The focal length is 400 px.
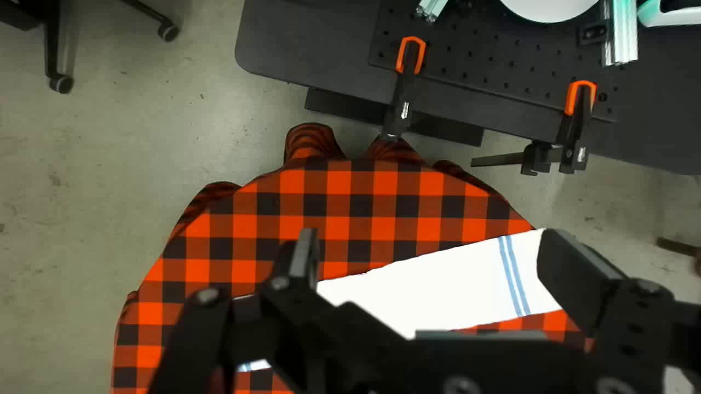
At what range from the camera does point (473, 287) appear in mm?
724

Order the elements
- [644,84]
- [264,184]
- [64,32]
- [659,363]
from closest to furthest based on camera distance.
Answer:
[659,363]
[644,84]
[264,184]
[64,32]

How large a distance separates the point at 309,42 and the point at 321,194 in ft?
0.91

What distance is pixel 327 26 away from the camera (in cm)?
51.1

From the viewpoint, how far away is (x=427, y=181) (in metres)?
0.71

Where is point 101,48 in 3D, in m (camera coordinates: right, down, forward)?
(-0.899, -0.536, 1.452)

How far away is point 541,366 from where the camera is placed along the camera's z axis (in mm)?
88

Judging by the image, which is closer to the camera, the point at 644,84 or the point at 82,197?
the point at 644,84

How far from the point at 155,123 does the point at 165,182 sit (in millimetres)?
219

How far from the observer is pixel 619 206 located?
150.5 centimetres

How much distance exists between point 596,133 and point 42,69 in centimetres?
173.9

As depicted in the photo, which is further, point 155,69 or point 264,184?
point 155,69

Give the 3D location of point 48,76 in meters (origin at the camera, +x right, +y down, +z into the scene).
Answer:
(-1.015, -0.406, 1.354)

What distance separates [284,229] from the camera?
71.5cm

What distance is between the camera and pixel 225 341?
3.68 inches

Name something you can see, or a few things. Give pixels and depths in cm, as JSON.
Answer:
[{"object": "black robot bench", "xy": [312, 55], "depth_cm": 51.6}, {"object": "towel", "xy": [438, 283], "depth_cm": 72.3}]

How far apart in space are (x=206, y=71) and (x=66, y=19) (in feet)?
1.72

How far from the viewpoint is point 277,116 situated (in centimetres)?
149.9
